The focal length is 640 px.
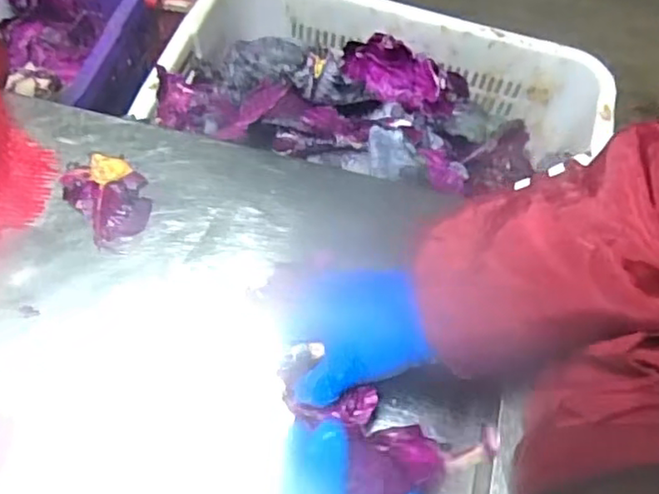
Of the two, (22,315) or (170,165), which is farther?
(170,165)

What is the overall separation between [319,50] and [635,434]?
2.779 feet

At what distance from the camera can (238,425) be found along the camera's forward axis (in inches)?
18.30

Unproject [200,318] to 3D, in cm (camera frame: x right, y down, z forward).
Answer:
(-9.9, 5.5, 48.9)

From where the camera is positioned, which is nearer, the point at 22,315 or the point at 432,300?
the point at 432,300

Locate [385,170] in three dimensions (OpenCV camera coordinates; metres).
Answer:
(0.056, -0.076, 0.636)

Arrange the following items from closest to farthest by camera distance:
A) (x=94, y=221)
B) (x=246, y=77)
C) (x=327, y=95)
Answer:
(x=94, y=221) → (x=327, y=95) → (x=246, y=77)

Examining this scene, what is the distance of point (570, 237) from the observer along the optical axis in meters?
0.331

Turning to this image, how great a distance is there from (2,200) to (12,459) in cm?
21.4

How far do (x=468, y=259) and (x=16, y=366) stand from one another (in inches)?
13.51

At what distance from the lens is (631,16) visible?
1724mm

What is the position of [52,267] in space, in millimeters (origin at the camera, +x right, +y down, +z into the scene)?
(-223, 16, 514)

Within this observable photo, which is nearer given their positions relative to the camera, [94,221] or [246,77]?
[94,221]

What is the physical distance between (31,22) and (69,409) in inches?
30.59

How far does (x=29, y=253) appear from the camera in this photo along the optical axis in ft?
1.705

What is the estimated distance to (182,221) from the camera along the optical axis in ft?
1.735

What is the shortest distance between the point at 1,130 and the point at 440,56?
0.631m

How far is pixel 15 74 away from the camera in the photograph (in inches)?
36.92

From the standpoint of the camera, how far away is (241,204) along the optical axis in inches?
21.03

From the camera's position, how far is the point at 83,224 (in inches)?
20.67

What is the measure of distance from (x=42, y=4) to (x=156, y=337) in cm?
76.9

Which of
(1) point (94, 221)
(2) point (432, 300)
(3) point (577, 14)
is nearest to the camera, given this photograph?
(2) point (432, 300)

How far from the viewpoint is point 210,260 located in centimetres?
51.0
